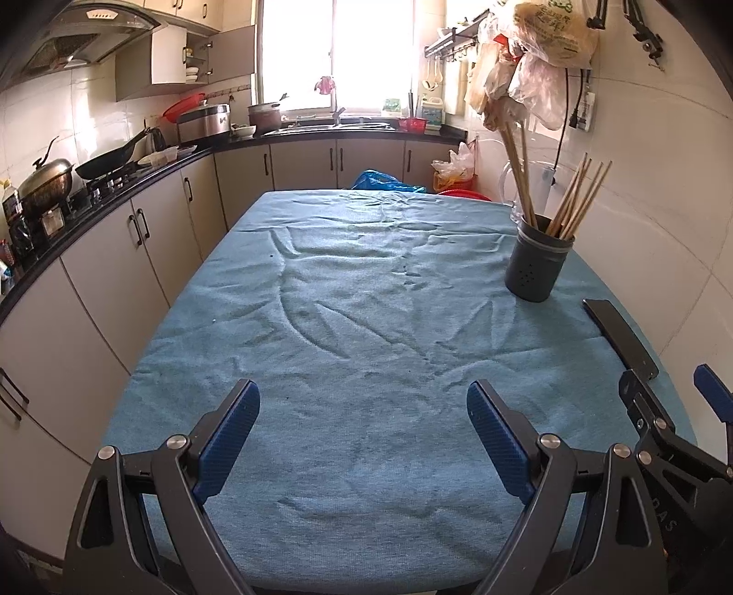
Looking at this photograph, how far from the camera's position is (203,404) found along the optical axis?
0.206 m

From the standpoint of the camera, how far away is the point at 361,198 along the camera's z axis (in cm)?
59.5

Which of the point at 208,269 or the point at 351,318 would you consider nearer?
the point at 351,318

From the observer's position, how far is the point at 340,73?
4.803ft

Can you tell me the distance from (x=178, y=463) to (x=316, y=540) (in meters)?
0.132

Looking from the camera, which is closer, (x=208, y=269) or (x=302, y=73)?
(x=208, y=269)

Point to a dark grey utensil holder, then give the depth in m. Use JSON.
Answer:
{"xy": [536, 263], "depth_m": 0.304}

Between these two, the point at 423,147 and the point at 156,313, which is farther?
the point at 423,147

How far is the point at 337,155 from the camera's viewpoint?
1358 millimetres

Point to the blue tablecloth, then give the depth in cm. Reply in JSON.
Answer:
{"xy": [367, 321], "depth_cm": 29.9}

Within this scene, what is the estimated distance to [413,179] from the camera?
145.1 centimetres

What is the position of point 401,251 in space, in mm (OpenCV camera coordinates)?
(56, -80, 415)

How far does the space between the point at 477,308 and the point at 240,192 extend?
1.574m

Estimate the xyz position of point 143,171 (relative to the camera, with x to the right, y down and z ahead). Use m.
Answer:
(-1.034, -0.628, 0.903)

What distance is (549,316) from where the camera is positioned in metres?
0.314

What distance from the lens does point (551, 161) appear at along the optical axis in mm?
644

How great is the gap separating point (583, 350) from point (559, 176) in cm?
64.4

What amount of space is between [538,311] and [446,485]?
262 millimetres

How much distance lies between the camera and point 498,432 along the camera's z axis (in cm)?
8.2
